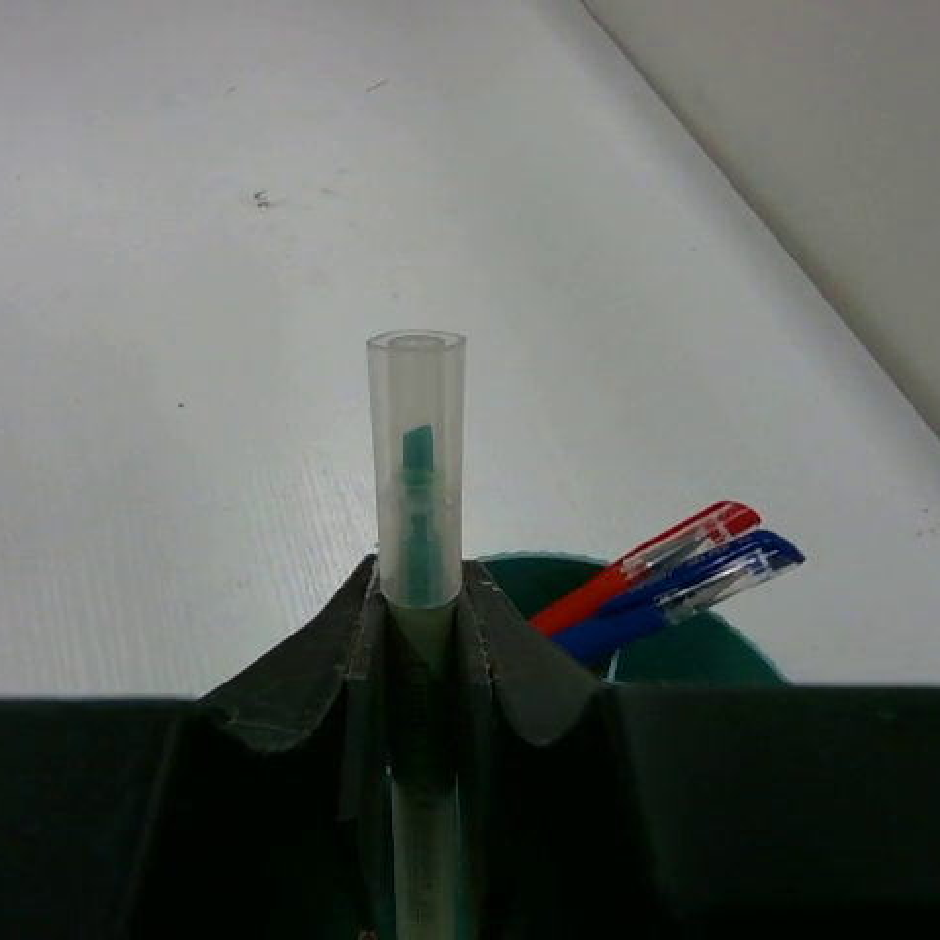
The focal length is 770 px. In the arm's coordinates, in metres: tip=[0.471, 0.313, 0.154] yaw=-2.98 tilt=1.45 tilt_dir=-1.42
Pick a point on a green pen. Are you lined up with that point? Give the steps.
Green pen: pixel (418, 470)
Going straight down, the gripper lands at: (358, 760)
Error right in the picture ≈ -0.007 m (measured in the arm's xy plane; from this camera angle, the point appears right of the landing spot)
Error up in the picture ≈ -0.008 m (measured in the arm's xy plane; from this camera angle, the point appears above the landing spot)
Picture right, in the arm's axes = (cos(yaw), sin(yaw)) = (cos(-2.98), sin(-2.98)) = (-0.987, -0.161)
Picture up, in the arm's axes = (-sin(yaw), cos(yaw)) = (0.161, -0.987)
Move = error right × picture right + error up × picture up = -0.007 × (-0.987, -0.161) + (-0.008) × (0.161, -0.987) = (0.006, 0.009) m
Goal = tip + move = (0.471, 0.313) + (0.006, 0.009) = (0.477, 0.322) m
Length of the move = √(0.006² + 0.009²) = 0.011 m
Lined up (within 0.02 m)? 0.011 < 0.02, so yes
